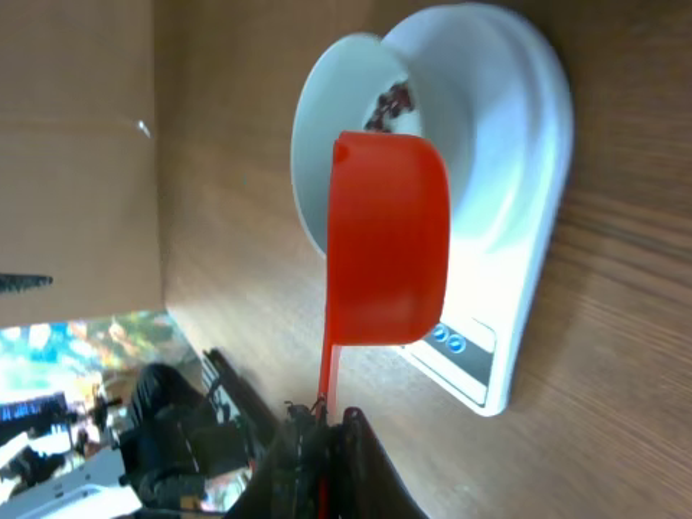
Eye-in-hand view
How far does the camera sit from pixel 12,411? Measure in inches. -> Relative to the camera, pixel 12,411 sits at a depth of 12.9in.
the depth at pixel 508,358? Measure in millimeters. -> The camera sees pixel 508,358 at a depth of 258mm.
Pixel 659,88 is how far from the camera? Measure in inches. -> From where the picture was taken, pixel 659,88 is about 7.9in away.
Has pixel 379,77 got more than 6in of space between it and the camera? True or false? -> True.
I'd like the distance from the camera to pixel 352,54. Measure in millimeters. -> Relative to the camera, pixel 352,54 sits at a depth of 246mm.
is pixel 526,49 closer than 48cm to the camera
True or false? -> True.
